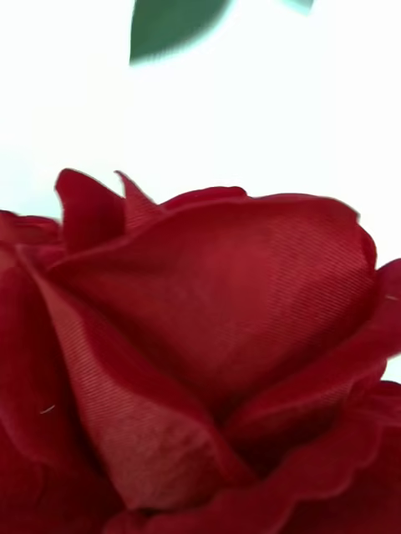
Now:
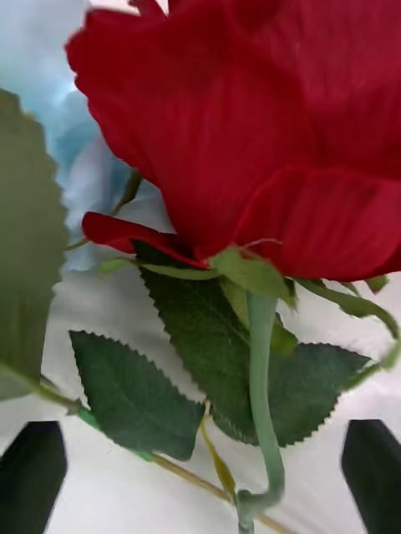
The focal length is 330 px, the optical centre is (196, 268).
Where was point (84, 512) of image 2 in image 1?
out of view
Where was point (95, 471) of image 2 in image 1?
out of view
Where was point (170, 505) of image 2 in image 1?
out of view
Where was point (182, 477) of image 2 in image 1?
out of view
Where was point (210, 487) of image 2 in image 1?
out of view
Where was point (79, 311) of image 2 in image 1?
out of view
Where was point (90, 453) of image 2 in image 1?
out of view
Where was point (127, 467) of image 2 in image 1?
out of view
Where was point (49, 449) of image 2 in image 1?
out of view
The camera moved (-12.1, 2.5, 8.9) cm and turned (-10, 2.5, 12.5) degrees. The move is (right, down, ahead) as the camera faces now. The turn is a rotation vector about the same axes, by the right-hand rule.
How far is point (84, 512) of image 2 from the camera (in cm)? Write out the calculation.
Same point in image 1: out of view, so can't triangulate
Estimated depth ≈ 15.3 cm
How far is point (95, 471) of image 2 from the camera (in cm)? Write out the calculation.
Same point in image 1: out of view, so can't triangulate
Estimated depth ≈ 14.6 cm
